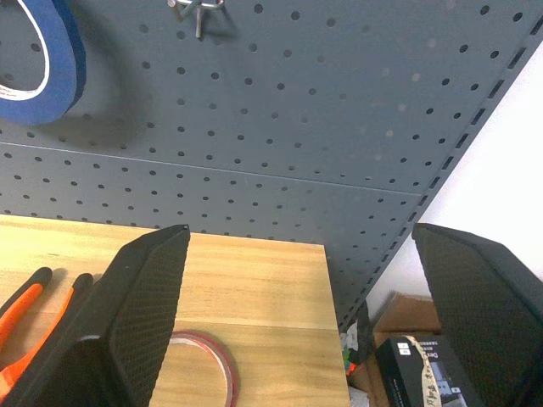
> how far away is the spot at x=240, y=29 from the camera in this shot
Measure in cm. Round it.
Somewhere near 21 cm.
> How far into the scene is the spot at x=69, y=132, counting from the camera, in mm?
It's roughly 266 mm from the lens.
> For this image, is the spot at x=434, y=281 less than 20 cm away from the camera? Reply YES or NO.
YES.
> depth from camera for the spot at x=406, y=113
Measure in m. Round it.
It's about 0.25 m away.
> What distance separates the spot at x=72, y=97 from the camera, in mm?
Around 200 mm.
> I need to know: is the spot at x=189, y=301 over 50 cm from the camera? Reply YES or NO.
NO.
